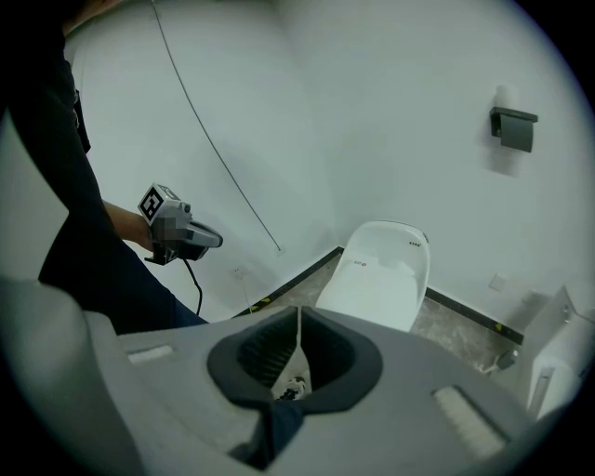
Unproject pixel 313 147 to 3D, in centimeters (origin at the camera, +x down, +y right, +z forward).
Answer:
(-70.2, 12.0, 97.5)

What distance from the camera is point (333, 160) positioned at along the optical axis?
980 millimetres

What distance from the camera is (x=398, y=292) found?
0.477 metres

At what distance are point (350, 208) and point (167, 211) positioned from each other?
43.73 inches

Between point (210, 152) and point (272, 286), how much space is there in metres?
1.051

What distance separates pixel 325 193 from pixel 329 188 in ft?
0.190

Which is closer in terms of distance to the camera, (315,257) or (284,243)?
(284,243)

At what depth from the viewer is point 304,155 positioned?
95.6cm

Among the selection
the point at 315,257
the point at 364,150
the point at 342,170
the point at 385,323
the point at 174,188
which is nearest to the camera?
the point at 385,323

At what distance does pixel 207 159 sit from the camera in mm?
644

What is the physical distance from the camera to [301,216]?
1.099 metres

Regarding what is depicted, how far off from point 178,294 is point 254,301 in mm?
575

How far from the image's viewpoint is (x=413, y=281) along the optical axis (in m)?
0.487

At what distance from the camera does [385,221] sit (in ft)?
1.963

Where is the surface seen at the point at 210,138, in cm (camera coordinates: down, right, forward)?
(-55.7, -48.8, 61.0)

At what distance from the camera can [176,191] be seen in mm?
602

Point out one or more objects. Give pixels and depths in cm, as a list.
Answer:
- toilet [381, 272]: 57.6 cm

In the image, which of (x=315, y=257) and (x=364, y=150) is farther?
(x=315, y=257)
